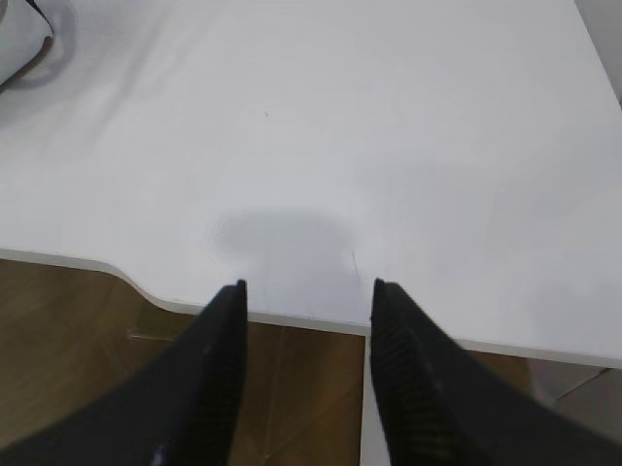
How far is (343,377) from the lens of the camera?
3.517 ft

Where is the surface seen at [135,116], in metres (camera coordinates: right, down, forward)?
(-0.160, -0.089, 0.432)

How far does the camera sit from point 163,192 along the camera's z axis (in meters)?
0.387

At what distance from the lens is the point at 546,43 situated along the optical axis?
545mm

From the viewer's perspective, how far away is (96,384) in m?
1.062

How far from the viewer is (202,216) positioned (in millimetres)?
377

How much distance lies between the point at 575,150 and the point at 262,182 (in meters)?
0.296

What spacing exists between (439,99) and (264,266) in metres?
0.255

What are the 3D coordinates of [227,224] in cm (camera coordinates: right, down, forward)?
(-6.7, 0.8, 37.4)

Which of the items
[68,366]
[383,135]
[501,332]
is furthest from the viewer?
[68,366]

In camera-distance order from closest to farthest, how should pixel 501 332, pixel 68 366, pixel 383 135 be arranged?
pixel 501 332
pixel 383 135
pixel 68 366

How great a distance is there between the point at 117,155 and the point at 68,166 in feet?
0.125

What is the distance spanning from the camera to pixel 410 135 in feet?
1.465

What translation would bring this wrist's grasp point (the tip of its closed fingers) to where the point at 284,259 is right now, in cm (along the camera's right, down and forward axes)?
(-2.1, 0.9, 23.9)

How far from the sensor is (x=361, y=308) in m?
0.343

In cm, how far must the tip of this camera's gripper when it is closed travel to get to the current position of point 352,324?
22.2

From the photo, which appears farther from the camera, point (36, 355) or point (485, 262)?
point (36, 355)

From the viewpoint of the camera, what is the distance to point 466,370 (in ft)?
0.263

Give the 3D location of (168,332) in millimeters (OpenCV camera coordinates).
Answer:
(-341, 278, 1131)

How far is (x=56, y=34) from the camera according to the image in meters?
0.491

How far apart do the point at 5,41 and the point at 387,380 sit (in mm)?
445

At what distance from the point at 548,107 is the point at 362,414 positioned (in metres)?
0.779

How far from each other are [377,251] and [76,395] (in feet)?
3.128

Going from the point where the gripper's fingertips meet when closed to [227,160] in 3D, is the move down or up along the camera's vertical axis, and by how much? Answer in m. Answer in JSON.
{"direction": "up", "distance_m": 0.072}

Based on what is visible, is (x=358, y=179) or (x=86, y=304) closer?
(x=358, y=179)

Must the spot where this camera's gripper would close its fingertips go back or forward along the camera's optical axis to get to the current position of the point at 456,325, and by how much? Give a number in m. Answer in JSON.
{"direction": "forward", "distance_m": 0.221}
